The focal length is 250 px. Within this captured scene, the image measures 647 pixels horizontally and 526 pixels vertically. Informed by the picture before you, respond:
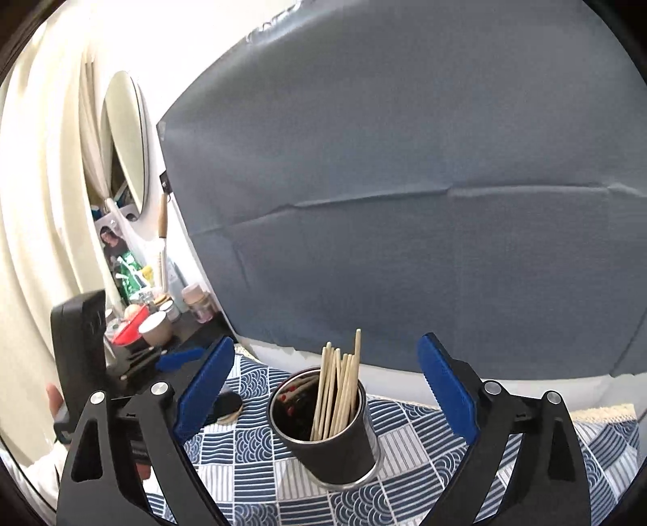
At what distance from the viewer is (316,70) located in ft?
0.769

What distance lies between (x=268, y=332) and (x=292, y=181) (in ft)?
1.226

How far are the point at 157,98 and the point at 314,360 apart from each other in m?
0.747

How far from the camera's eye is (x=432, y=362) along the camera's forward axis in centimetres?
9.3

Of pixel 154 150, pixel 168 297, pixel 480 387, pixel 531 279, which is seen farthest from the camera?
pixel 168 297

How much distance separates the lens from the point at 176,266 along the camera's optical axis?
710 millimetres

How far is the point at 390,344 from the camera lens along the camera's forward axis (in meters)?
0.388

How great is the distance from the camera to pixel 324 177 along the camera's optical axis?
12.08 inches

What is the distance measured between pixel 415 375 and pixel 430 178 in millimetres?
330

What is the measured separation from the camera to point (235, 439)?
1.154ft

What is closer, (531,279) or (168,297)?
(531,279)

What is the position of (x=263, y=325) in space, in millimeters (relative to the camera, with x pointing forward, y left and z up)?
(567, 140, -131)

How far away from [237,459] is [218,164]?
520 millimetres

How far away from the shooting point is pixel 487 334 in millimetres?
284

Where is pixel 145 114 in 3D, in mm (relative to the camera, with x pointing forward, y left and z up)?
(452, 485, 425)

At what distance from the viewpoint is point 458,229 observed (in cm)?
24.9

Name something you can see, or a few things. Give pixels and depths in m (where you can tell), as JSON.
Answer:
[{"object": "round mirror", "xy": [125, 146]}, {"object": "chopsticks", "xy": [338, 393], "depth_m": 0.254}]

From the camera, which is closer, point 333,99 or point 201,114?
point 333,99
